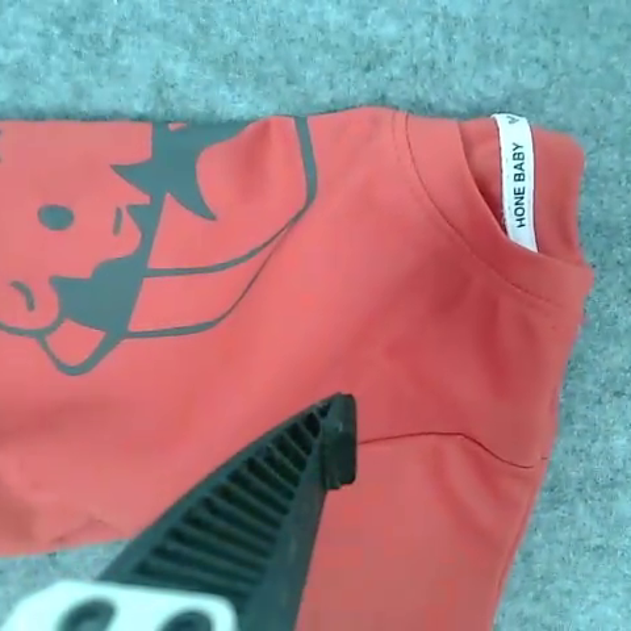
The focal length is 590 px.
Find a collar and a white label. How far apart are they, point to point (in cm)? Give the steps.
Collar: at (489, 251), depth ~ 18.9 cm
White label: at (517, 178), depth ~ 18.6 cm
Difference in the image plane ~ 2.4 cm
Depth difference = 18.9 - 18.6 = 0.3 cm
Straight-line distance = sqrt(difference in the image plane**2 + depth difference**2) = sqrt(2.4**2 + 0.3**2) = 2.4 cm
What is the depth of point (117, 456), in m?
0.191
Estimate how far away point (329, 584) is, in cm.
21.4
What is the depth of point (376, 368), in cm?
20.2
